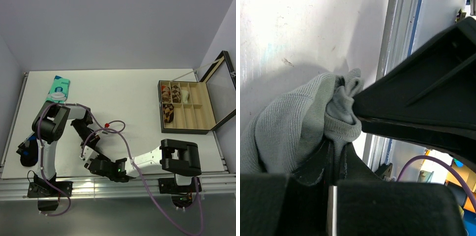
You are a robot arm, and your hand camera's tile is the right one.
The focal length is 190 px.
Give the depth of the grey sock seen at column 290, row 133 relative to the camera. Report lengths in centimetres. 9.3
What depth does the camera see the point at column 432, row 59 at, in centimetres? 12.2
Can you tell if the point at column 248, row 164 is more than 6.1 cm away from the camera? yes
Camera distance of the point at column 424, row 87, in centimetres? 11.8
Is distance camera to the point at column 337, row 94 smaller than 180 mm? yes
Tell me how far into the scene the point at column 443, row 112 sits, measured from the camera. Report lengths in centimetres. 11.1
